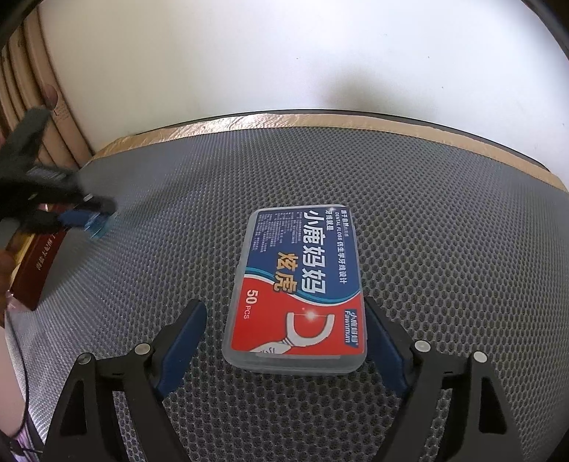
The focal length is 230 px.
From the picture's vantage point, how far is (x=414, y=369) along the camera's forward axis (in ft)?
0.20

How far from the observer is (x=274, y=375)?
0.380ft

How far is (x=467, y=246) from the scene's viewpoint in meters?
0.15

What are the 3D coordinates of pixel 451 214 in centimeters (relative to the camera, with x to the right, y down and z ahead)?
(15.7, -1.7, 16.9)

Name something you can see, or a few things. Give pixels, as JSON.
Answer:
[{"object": "floss box", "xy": [297, 285]}]

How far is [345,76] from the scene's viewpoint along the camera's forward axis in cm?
30.7

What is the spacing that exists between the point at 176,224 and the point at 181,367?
169 mm

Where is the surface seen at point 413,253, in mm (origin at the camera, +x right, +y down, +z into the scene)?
(100, 16, 154)

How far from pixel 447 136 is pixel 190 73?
0.51 m

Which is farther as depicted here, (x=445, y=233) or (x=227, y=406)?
(x=445, y=233)

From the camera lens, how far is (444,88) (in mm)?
245

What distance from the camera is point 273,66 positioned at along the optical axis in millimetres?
329

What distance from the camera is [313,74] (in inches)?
12.73

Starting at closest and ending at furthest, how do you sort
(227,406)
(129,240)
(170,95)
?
(227,406), (129,240), (170,95)

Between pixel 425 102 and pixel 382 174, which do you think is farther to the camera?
pixel 425 102

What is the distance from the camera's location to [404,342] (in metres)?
0.07

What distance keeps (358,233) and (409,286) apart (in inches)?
2.33

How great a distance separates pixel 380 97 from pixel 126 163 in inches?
19.99
